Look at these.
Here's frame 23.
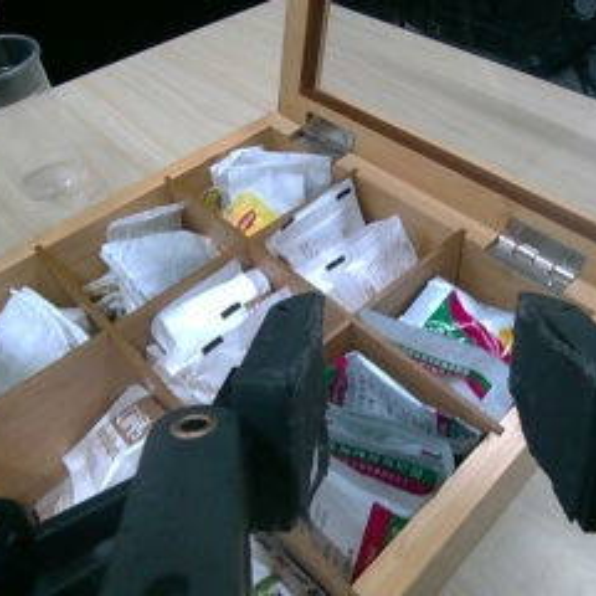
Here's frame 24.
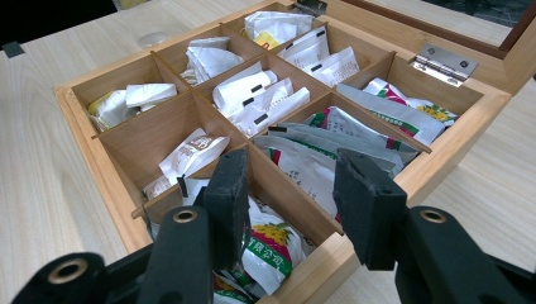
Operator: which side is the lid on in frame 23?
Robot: right
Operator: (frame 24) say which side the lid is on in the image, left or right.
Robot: right
